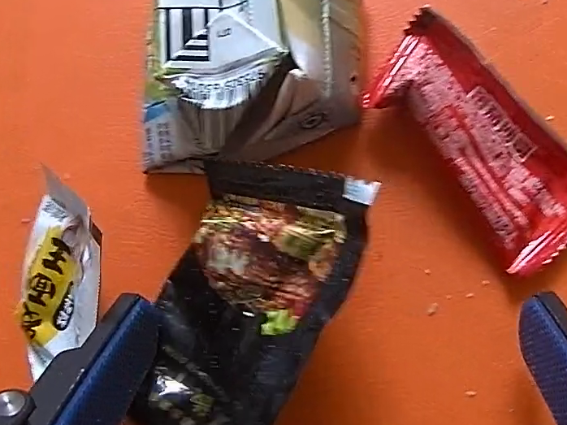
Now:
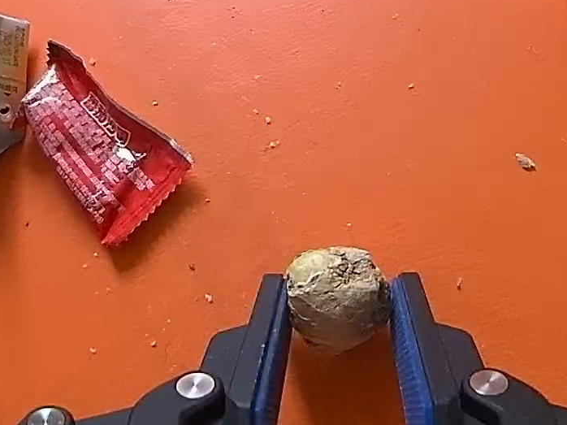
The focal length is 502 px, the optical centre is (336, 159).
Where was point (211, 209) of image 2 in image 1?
out of view
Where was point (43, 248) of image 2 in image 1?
[403, 267]
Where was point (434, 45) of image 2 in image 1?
out of view
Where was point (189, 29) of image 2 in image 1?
out of view
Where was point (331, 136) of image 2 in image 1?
out of view
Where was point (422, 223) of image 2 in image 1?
out of view
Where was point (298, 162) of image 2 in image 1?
out of view
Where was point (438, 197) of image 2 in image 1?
out of view
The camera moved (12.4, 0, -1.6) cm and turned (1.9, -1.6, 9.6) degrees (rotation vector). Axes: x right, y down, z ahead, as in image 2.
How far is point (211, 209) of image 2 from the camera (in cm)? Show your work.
Match in image 1: out of view, so can't triangulate
Estimated depth: about 14.3 cm
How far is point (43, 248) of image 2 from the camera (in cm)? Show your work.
Match in image 1: (403, 267)
Lens distortion: too large to triangulate
Estimated depth: about 14.5 cm
